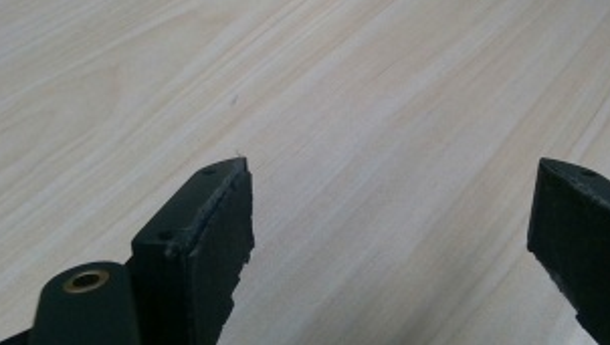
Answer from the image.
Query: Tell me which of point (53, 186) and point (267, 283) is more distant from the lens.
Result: point (53, 186)
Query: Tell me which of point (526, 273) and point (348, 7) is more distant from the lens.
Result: point (348, 7)
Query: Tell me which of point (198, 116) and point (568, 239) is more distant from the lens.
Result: point (198, 116)
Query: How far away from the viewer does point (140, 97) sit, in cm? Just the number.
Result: 18.8
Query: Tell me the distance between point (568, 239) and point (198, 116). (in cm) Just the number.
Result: 14.1
